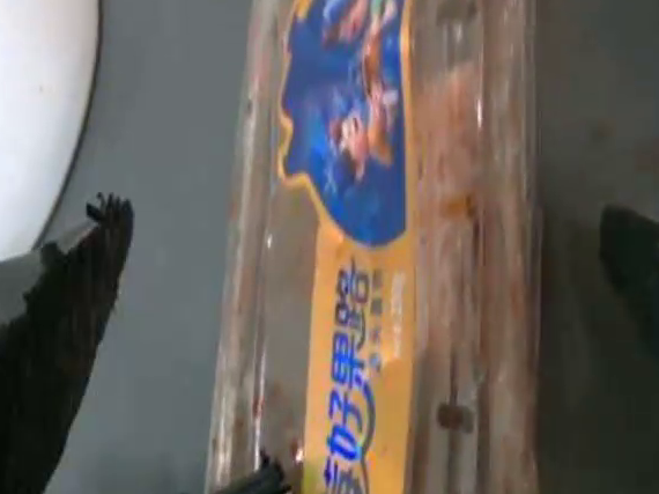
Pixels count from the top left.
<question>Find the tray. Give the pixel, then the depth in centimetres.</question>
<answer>(x=378, y=266), 13.6 cm</answer>
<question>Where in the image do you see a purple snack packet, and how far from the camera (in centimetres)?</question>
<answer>I don't see any purple snack packet in this image.</answer>
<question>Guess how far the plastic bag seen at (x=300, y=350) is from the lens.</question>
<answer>I can't tell, because I don't see any plastic bag.</answer>
